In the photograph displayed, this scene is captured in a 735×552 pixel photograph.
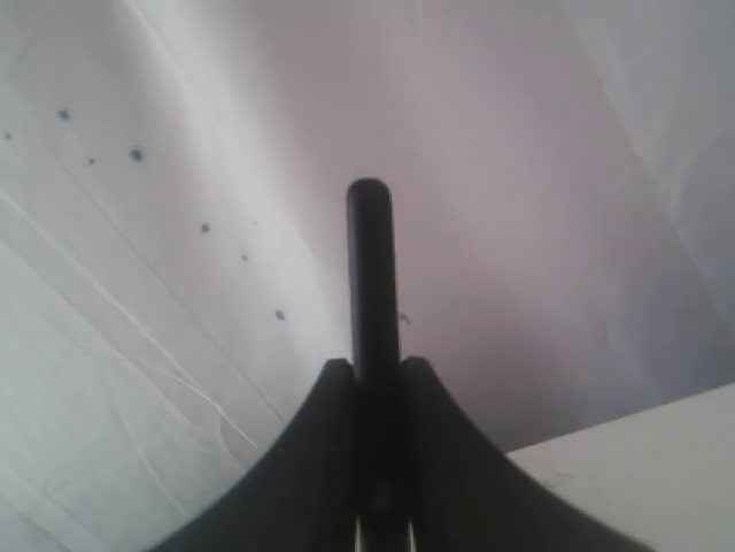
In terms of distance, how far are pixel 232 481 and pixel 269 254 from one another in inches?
12.49

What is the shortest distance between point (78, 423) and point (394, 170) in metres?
0.489

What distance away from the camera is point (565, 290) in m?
0.451

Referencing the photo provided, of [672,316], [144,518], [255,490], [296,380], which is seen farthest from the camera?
[144,518]

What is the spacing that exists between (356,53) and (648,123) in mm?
202

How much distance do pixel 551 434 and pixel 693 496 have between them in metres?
0.205

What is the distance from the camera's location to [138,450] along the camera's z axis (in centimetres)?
65.9

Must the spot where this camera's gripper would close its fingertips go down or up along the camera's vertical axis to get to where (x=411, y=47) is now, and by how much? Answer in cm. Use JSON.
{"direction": "up", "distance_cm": 17.1}

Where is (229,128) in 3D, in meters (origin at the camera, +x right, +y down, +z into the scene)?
(-0.107, -0.096, 0.442)

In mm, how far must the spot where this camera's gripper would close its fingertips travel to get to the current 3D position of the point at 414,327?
374

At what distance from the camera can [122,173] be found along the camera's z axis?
1.600 ft

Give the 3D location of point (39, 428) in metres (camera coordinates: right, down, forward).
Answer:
(-0.382, 0.206, 0.668)

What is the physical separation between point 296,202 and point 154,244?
0.500 feet

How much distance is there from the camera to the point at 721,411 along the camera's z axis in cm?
35.3

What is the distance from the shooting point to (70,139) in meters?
0.480

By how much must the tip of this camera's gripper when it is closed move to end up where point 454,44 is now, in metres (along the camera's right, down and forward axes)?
(0.057, -0.171, 0.258)

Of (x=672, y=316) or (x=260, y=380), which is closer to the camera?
(x=672, y=316)

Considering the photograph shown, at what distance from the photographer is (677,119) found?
378 mm

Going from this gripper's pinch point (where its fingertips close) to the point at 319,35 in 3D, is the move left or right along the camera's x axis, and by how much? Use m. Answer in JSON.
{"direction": "left", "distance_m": 0.034}

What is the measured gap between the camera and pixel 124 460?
0.670 meters

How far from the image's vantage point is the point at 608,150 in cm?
39.4

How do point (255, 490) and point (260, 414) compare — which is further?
point (260, 414)

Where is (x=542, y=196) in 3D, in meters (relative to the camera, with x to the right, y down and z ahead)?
(0.129, -0.041, 0.417)

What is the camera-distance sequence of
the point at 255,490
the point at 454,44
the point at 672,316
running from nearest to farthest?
the point at 255,490, the point at 454,44, the point at 672,316

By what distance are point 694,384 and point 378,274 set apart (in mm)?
466

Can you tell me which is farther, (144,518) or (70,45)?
(144,518)

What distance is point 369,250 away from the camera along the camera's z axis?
0.363ft
